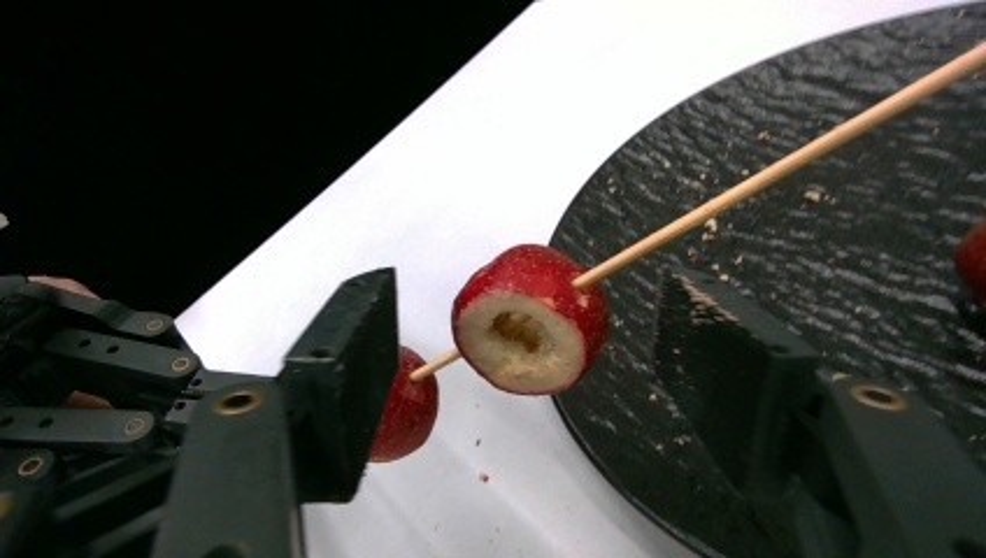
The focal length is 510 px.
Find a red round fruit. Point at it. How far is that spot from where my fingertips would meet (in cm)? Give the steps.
Where the fingertips would meet: pixel (532, 308), depth: about 11.2 cm
Red round fruit: pixel (529, 319), depth: about 10.2 cm
Ahead = object depth - fingertip depth = 10.2 - 11.2 = -1.0 cm
Right of the fingertips: about -0.1 cm
Down from the fingertips: about 0.2 cm
Distance = sqrt(ahead^2 + right^2 + down^2) = sqrt((-1.0)^2 + (-0.1)^2 + 0.2^2) = 1.0 cm
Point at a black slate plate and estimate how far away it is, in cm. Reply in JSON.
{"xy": [840, 259], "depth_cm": 14.8}
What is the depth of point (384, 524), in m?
0.180
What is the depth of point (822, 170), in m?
0.173
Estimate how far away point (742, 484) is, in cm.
7.3
